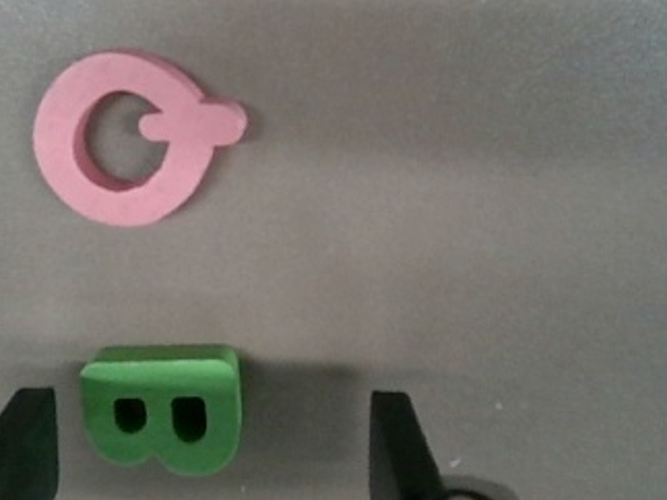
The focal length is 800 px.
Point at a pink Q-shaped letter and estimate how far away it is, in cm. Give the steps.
Position in the image: (193, 122)
Edge pixels: (61, 76), (195, 190)
Size in pixels = √((195 - 61)² + (190 - 76)²) = 176 px
Physical size ≈ 3.2 cm
Distance from the camera = focal length × physical size / size in pixels = 800 × 3.2 / 176 = 14.5 cm
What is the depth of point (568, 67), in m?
0.150
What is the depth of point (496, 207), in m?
0.156
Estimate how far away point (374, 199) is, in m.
0.156
